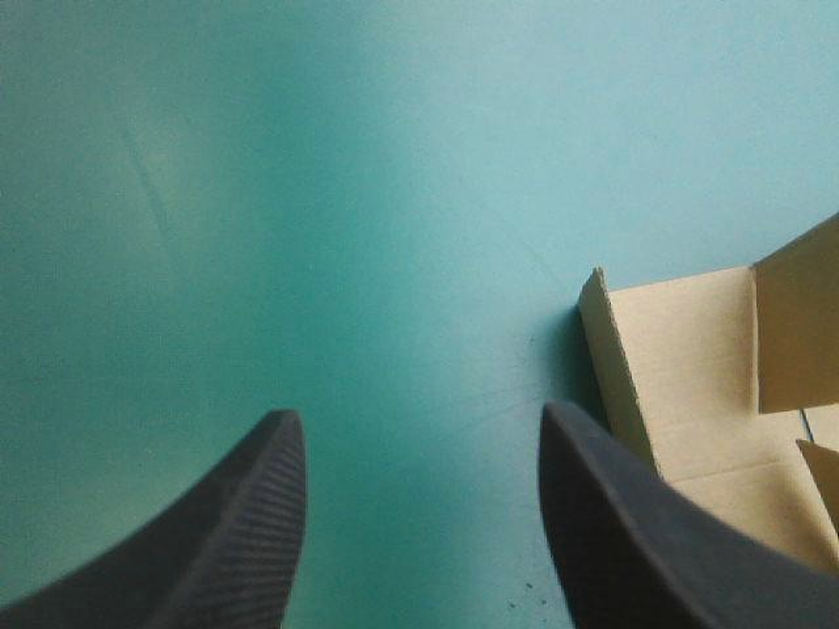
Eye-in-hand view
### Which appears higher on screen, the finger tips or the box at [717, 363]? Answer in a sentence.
In the photo, the box at [717, 363] appears higher than the finger tips.

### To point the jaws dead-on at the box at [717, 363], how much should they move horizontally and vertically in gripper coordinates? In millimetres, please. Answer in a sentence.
Shift 175 mm to the right and 105 mm down.

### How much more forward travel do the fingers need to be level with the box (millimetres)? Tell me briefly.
232 mm more.

